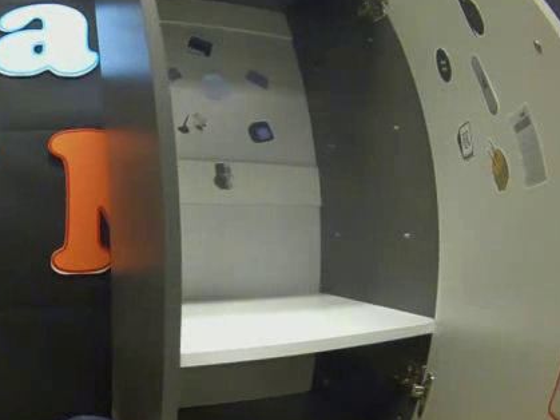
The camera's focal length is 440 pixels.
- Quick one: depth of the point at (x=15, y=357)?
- About 64.4 cm from the camera.
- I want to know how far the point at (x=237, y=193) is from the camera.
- Around 70.8 cm.
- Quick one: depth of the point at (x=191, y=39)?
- Approximately 73.0 cm.
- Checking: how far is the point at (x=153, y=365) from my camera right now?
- It's roughly 37.8 cm from the lens.
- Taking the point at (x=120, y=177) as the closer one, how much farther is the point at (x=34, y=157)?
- My estimate is 17.4 cm.
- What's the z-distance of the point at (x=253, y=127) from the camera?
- Close to 75.4 cm.
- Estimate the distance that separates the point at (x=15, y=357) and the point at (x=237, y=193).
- roughly 54.5 cm
